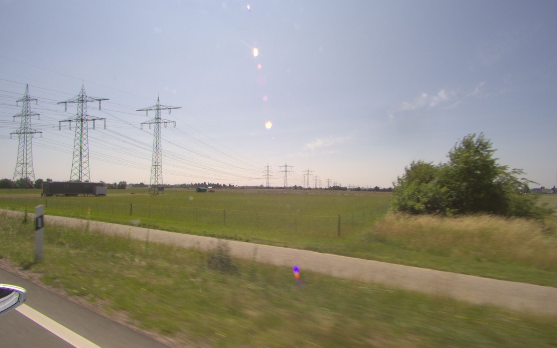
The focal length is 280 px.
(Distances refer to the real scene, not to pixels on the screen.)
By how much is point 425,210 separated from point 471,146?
22.7 feet

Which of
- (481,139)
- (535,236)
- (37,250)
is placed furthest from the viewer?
(481,139)

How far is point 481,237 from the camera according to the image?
14.1 m

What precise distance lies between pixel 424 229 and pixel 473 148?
9858 mm

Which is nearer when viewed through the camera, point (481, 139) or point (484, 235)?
point (484, 235)

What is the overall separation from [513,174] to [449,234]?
1661cm

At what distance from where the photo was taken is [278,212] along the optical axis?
83.9ft

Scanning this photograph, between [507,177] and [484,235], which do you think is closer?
[484,235]

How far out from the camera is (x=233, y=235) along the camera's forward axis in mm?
15026

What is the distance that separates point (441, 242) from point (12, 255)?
14326mm

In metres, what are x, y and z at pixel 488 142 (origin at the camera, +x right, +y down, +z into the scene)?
(15.28, -2.60, 20.71)

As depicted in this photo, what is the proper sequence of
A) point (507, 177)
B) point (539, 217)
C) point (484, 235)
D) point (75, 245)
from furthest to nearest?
point (507, 177), point (539, 217), point (484, 235), point (75, 245)

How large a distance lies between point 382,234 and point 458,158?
42.1 ft

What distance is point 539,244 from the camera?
11698 mm

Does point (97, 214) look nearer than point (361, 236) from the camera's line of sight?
No

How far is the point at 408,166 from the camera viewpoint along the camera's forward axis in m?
24.9

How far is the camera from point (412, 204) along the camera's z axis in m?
19.3

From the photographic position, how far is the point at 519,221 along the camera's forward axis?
1527 centimetres

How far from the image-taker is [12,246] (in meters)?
7.00

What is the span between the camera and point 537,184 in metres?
24.9

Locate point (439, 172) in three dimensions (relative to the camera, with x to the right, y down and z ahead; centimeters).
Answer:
(1254, -47, 2216)

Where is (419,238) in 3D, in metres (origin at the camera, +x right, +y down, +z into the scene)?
(6.75, 2.74, 13.70)

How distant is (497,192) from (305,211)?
50.0ft
